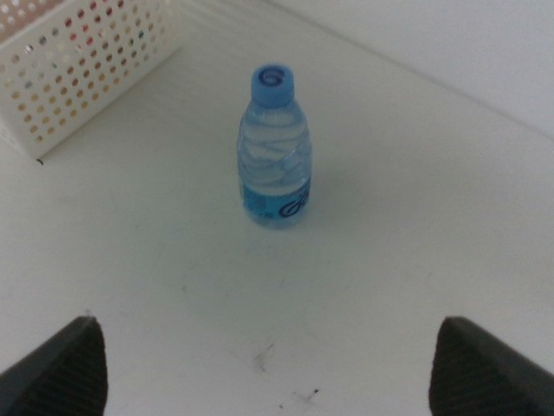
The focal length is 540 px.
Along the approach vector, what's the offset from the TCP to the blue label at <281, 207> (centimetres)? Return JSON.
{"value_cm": 36.3}
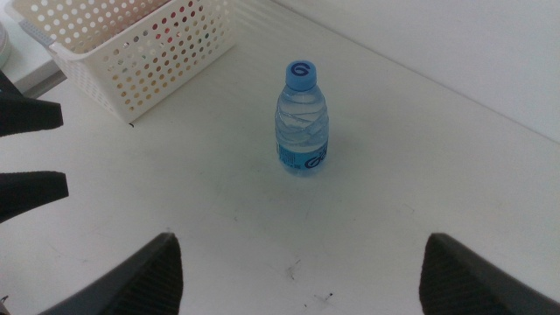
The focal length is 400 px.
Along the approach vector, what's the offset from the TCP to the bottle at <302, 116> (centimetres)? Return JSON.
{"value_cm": 32.7}
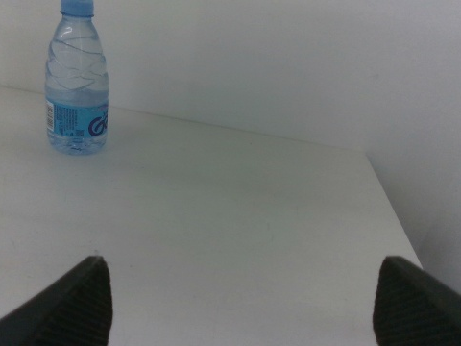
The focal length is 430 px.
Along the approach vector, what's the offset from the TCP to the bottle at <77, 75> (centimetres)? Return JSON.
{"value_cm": 36.4}
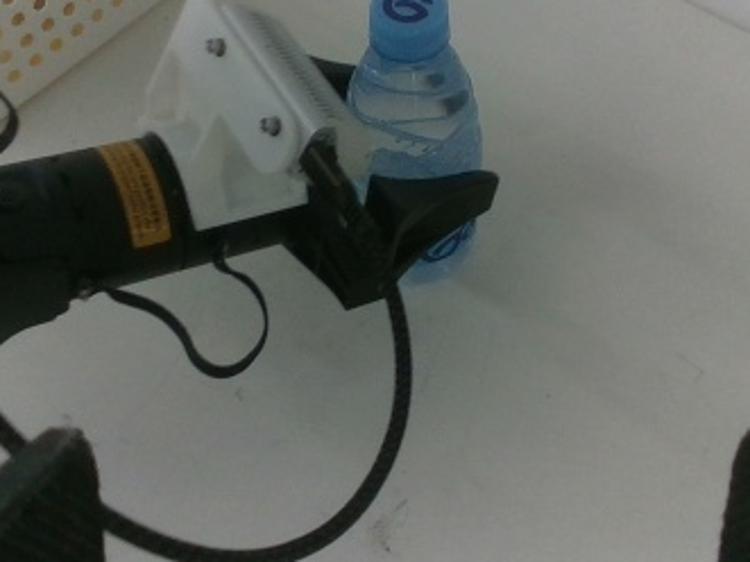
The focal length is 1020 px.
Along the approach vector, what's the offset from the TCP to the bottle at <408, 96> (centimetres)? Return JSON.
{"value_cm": 31.9}
